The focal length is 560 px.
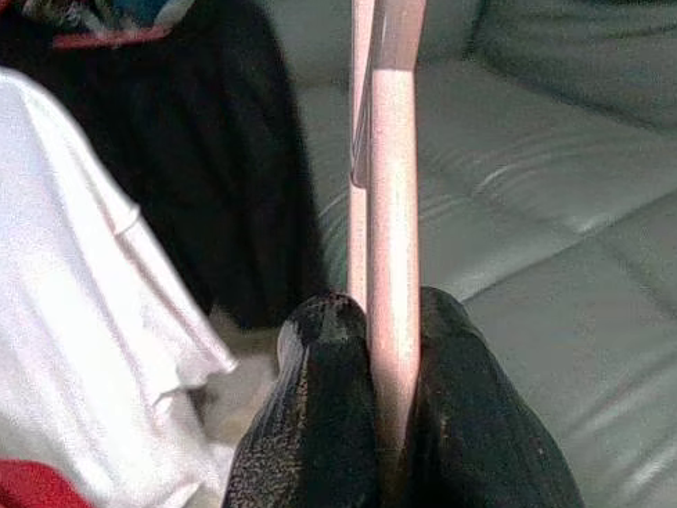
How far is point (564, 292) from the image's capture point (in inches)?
21.22

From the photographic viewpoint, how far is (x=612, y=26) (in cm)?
86.8

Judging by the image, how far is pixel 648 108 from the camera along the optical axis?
2.800 feet

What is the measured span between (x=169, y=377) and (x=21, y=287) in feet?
0.630

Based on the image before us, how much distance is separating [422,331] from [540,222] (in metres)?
0.588

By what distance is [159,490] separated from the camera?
88.2cm

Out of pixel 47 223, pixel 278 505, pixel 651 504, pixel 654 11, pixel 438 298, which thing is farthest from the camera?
pixel 654 11

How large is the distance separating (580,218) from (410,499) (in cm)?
62.5

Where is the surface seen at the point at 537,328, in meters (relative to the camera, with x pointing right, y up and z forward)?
(0.183, -0.069, 0.513)

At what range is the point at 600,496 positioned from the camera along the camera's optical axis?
16.76 inches

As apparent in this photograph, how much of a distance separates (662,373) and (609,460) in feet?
0.302

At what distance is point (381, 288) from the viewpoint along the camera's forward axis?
0.240ft

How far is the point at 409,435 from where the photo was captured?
0.069m

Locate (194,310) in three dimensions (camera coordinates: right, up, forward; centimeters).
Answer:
(-16.7, -6.6, 63.8)

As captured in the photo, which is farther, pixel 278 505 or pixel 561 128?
pixel 561 128

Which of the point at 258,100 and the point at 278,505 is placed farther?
the point at 258,100

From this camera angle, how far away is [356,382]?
6.7cm

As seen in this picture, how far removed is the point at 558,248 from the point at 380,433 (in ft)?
1.846

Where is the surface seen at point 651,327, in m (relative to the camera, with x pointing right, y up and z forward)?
(0.280, -0.066, 0.501)

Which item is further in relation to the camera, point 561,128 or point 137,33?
point 561,128

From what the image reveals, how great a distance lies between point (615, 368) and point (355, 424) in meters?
0.482

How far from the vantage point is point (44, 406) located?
0.753 meters

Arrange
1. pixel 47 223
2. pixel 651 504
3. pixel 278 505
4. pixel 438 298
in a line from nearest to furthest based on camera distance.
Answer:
pixel 278 505, pixel 438 298, pixel 651 504, pixel 47 223
